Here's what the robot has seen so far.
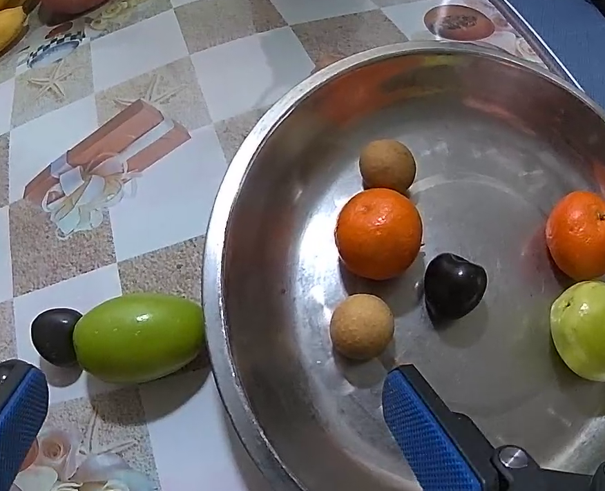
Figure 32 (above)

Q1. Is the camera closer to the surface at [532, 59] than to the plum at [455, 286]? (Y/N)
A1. N

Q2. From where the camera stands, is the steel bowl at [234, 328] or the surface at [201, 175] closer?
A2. the steel bowl at [234, 328]

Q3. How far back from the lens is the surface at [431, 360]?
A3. 6.7 inches

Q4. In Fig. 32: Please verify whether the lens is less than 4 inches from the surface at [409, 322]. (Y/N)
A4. N

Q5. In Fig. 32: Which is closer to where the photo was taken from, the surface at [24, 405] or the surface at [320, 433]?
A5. the surface at [24, 405]

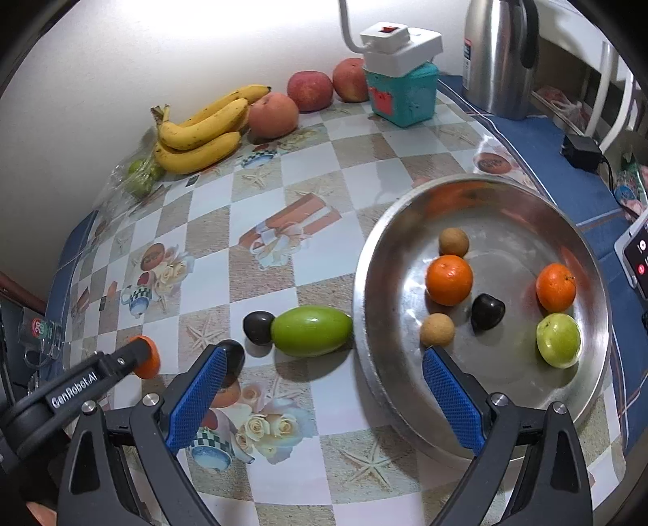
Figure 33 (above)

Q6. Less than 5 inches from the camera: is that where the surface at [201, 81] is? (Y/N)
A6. N

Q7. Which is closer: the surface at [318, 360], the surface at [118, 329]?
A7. the surface at [318, 360]

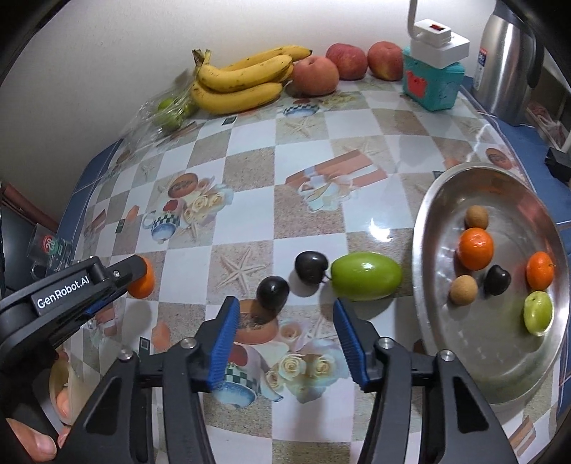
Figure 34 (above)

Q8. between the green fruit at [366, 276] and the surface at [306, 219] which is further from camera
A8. the surface at [306, 219]

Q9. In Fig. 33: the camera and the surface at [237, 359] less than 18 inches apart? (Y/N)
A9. Y

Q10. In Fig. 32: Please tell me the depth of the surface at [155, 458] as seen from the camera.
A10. 6.2 inches

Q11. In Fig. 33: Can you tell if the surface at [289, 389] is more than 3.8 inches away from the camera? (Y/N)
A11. Y

